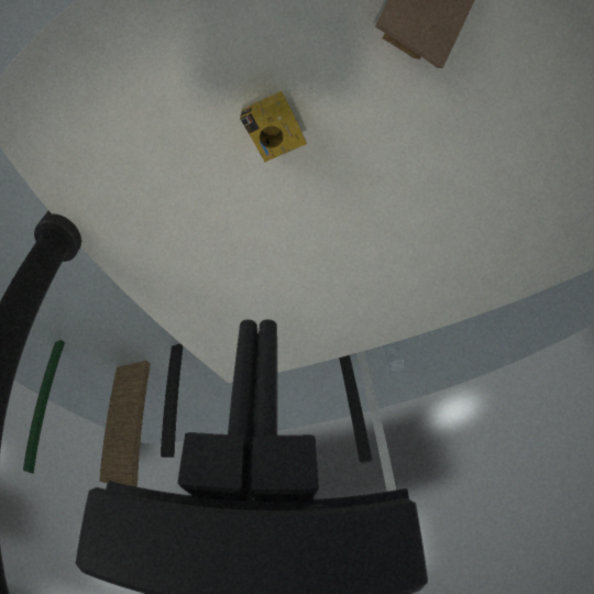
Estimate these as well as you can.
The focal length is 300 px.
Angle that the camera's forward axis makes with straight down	50 deg
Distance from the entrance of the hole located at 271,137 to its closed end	4 cm
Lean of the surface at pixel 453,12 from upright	80 deg
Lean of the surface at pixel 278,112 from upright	90 deg
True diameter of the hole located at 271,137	3 cm
